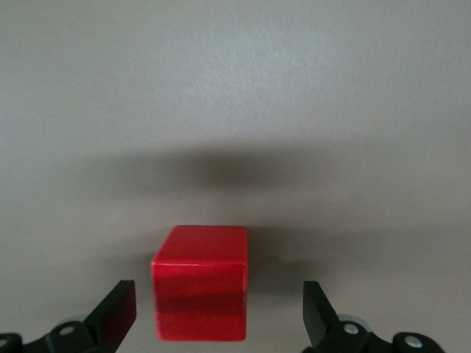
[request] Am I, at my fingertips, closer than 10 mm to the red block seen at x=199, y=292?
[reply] nope
